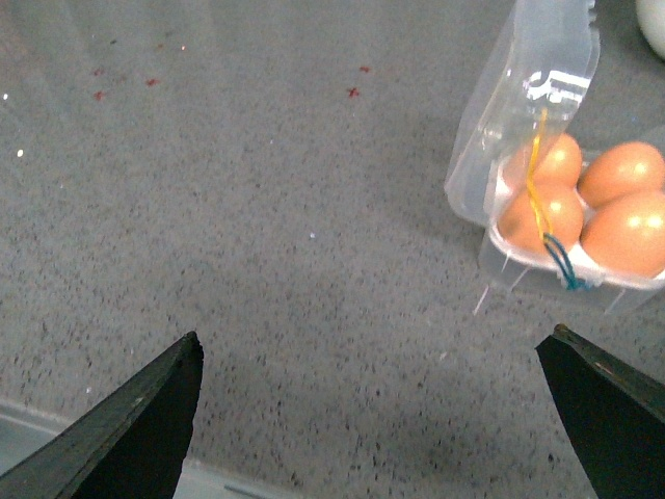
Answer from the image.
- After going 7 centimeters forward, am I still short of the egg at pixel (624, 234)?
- Yes.
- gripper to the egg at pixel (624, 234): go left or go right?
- The egg at pixel (624, 234)? right.
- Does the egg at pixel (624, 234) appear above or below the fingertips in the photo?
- In the photo, the egg at pixel (624, 234) is above the fingertips.
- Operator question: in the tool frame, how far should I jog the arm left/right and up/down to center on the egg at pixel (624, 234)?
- The gripper should go 13.9 centimeters to the right and 2.5 centimeters down.
